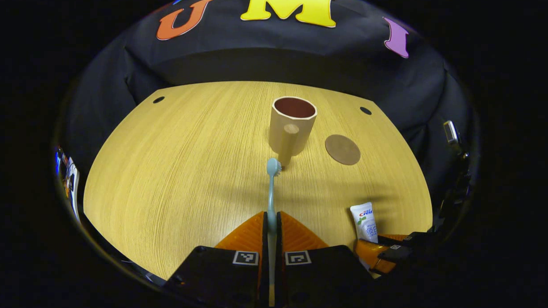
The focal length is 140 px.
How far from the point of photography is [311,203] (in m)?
0.231

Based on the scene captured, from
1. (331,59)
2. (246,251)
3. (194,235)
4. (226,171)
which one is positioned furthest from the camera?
(331,59)

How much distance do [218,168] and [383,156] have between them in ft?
1.456

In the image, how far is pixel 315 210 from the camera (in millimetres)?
223

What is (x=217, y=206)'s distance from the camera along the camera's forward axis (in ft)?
0.724

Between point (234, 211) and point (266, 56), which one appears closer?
point (234, 211)

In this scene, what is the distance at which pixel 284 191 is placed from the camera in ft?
0.801

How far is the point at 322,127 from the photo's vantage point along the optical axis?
375 millimetres

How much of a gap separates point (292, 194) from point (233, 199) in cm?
10.6

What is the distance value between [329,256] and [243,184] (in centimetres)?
21.7

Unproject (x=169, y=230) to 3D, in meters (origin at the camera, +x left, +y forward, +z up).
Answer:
(0.191, 0.169, -0.155)

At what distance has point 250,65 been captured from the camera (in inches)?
18.17

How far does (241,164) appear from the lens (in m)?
0.280

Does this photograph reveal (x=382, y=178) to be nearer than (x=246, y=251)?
No

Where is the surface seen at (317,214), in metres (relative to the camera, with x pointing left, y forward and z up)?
(-0.075, 0.219, -0.119)

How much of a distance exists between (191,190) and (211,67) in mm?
545

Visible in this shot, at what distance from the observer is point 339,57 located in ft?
1.329

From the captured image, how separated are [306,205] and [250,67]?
57.4 centimetres

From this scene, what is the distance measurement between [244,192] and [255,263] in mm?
199

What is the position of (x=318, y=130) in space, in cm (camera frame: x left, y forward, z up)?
(-12.0, 36.4, 7.3)

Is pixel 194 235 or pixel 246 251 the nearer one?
pixel 246 251

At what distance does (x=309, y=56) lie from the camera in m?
0.423

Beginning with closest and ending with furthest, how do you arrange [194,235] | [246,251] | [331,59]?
[246,251], [194,235], [331,59]
